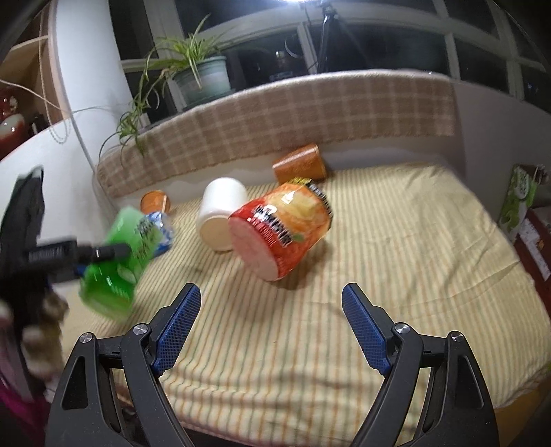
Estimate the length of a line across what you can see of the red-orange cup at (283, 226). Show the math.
Actual span ≈ 7.3 cm
Edge pixels: (259, 197), (306, 254)
Span in pixels = √((306 - 259)² + (254 - 197)²) = 74 px
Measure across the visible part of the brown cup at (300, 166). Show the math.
Actual span ≈ 8.9 cm
Edge pixels: (274, 176), (323, 159)
Span in pixels = √((323 - 274)² + (176 - 159)²) = 52 px
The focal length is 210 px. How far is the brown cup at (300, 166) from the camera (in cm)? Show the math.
Depth = focal length × actual span / span in pixels = 210 × 8.9 / 52 = 35.9 cm
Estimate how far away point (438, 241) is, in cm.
19.2
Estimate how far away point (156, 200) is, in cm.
38.1
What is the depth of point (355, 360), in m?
0.136
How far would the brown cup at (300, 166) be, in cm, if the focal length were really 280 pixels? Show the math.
Depth = focal length × actual span / span in pixels = 280 × 8.9 / 52 = 47.9 cm
